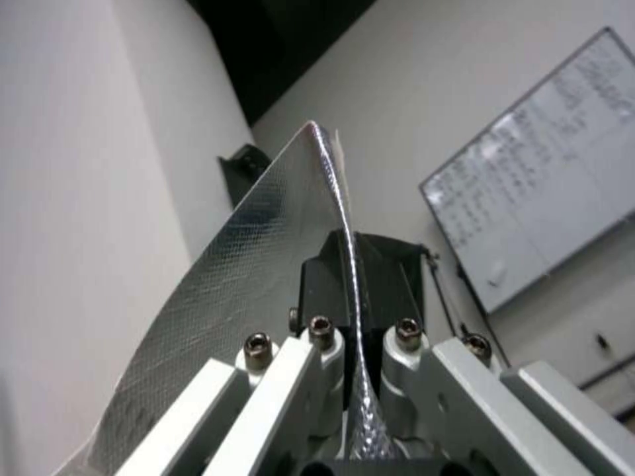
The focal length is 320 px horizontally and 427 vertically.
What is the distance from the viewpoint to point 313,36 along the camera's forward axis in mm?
3012

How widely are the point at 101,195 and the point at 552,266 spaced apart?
100.50 inches

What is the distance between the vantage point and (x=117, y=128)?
1.145 metres

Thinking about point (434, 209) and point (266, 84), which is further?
point (266, 84)

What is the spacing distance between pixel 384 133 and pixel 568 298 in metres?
1.695

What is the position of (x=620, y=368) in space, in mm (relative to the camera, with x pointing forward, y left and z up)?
(2234, -2092, -676)

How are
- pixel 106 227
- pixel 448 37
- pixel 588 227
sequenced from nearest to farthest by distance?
pixel 106 227 < pixel 588 227 < pixel 448 37

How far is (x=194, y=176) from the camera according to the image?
4.097 ft

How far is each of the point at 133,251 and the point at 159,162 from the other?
0.791 ft

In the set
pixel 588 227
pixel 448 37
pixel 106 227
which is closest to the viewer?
pixel 106 227

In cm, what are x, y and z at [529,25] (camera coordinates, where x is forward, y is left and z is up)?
(246.8, -161.9, 124.7)

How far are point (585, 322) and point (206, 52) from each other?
299.9 cm

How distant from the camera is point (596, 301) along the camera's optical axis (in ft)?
7.628

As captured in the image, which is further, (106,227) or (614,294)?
(614,294)

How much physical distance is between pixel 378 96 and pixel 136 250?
2.320 m

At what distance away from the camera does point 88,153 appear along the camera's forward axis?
3.862 ft

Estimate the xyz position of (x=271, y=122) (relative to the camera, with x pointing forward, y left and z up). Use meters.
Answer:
(3.201, 0.485, 0.872)

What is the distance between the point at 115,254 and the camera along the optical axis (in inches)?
42.68

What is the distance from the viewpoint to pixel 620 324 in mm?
2266

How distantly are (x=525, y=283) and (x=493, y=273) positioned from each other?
0.200 metres

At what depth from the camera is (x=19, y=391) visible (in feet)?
3.761

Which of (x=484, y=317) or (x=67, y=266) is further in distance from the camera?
(x=484, y=317)

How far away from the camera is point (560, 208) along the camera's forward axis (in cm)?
214.9
